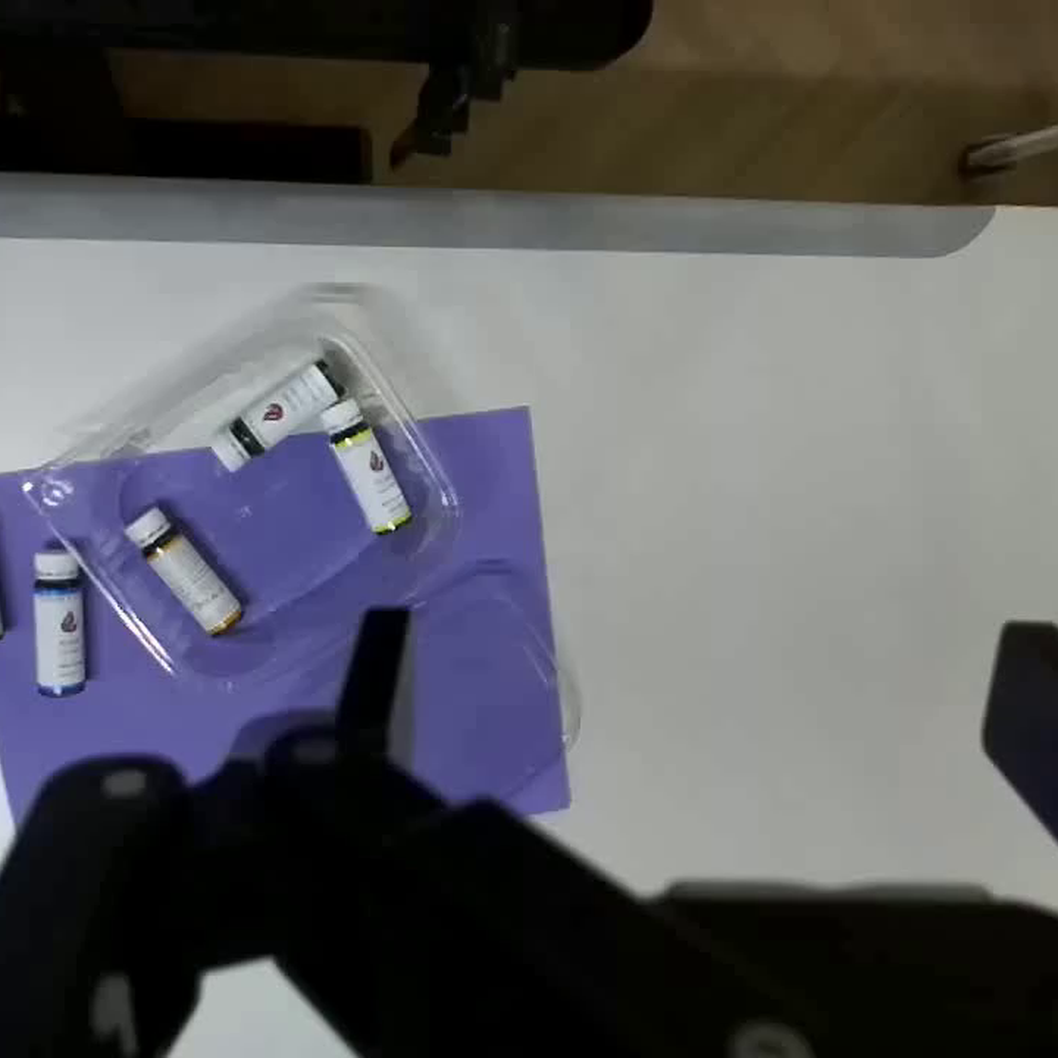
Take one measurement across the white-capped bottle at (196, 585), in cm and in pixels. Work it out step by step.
Real span ~ 7.8 cm
Edges: (138, 516), (231, 626)
Span in pixels = sqrt((231 - 138)**2 + (626 - 516)**2) = 144 px
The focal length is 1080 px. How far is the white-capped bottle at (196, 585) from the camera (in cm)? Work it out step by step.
Depth = focal length * real span / span in pixels = 1080 * 7.8 / 144 = 58.5 cm
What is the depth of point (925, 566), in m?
0.743
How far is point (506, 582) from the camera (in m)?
0.666
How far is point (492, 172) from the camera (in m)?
1.339
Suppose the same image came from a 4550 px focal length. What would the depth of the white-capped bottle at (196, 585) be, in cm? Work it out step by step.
Depth = focal length * real span / span in pixels = 4550 * 7.8 / 144 = 246.5 cm
